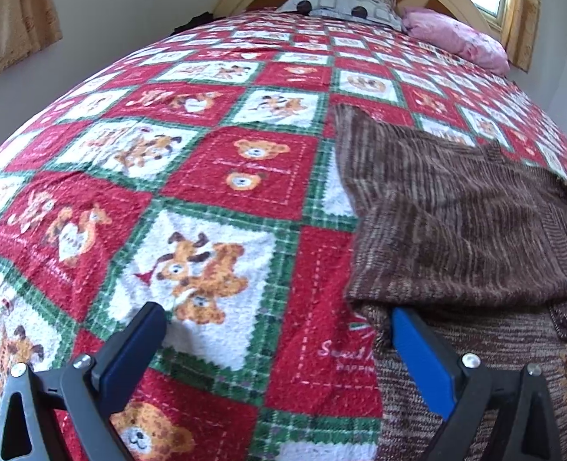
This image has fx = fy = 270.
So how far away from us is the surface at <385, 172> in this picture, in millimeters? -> 153 mm.
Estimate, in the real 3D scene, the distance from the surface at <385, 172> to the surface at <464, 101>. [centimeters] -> 32.7 cm.
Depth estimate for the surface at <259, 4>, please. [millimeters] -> 1042 mm.
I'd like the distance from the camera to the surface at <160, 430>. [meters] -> 0.069 m.
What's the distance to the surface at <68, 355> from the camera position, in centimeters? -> 8.0 cm.
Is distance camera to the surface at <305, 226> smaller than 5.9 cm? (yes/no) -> No.
